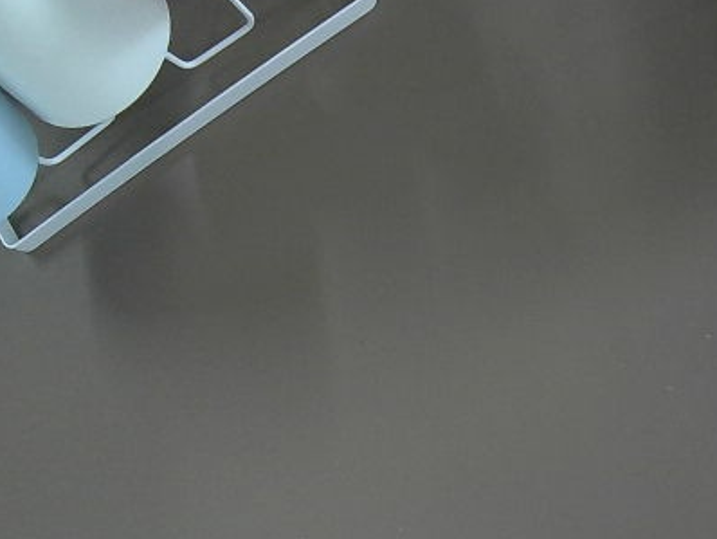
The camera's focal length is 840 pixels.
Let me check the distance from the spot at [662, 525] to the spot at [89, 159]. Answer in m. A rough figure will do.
0.34
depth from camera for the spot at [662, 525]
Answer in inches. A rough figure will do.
14
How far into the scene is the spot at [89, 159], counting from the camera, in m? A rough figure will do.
0.45
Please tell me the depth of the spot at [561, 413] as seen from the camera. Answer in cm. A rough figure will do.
38
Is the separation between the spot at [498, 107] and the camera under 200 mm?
no
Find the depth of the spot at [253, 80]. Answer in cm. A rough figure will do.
43
